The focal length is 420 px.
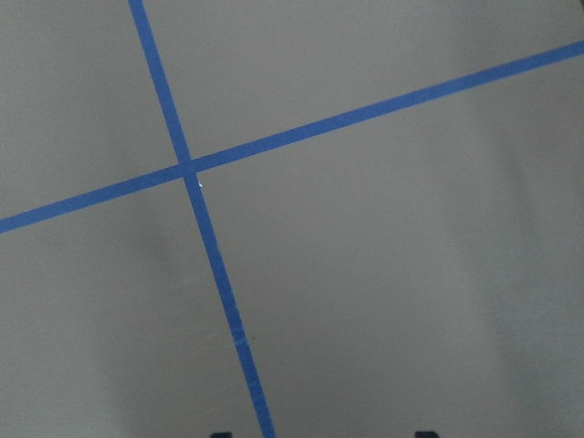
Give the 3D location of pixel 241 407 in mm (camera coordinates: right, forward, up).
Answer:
(-39, 329, -145)

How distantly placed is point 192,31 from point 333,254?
0.200m

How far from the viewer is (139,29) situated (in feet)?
1.045

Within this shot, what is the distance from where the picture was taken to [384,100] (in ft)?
1.066

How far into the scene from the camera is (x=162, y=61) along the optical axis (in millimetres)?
320

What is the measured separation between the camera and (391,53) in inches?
12.76

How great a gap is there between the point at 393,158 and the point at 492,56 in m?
0.110

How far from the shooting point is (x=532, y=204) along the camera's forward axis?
33.0 cm

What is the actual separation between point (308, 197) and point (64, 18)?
0.749 ft

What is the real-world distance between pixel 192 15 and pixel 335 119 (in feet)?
0.439

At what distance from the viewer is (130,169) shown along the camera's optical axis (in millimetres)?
321

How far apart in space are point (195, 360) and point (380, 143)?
0.220 m

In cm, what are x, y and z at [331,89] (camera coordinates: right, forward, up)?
(3.0, 32.4, 10.0)

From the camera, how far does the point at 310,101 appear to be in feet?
1.061

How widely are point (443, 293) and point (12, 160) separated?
0.346 m

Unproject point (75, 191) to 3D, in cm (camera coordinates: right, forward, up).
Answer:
(-16.4, 32.1, 2.2)

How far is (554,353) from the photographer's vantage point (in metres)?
0.333

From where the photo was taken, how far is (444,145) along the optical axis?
1.073 ft
